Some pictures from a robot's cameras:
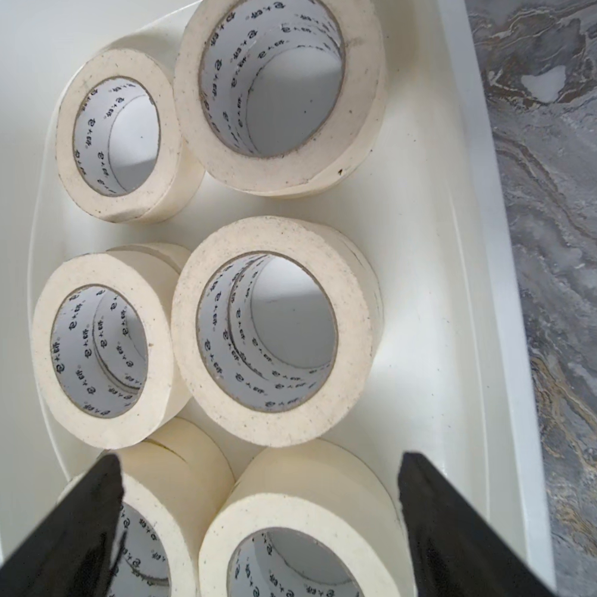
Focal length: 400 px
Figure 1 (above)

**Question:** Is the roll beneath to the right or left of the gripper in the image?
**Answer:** left

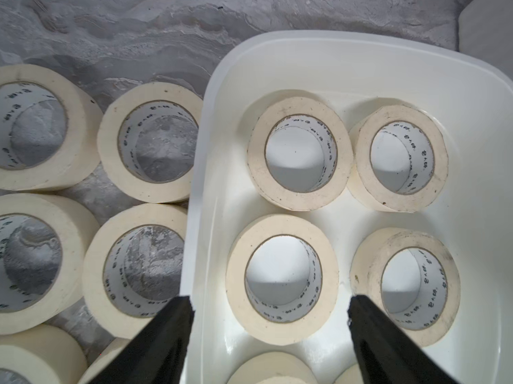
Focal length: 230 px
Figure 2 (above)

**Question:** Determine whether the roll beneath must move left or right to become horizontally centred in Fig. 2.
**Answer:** right

